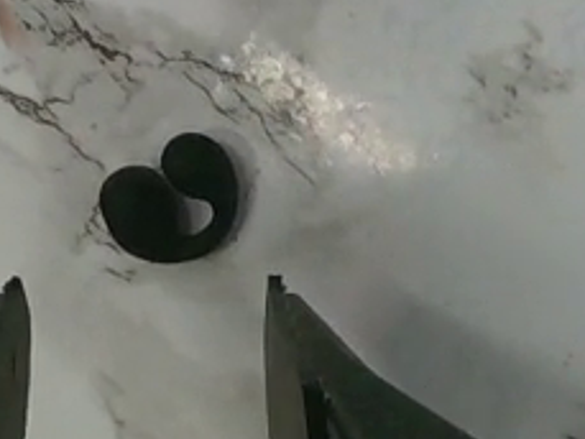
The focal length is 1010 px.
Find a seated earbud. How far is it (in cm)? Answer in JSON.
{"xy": [141, 197], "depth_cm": 19.3}
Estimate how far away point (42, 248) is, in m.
0.216
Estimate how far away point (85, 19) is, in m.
0.203
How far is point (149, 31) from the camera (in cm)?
19.6
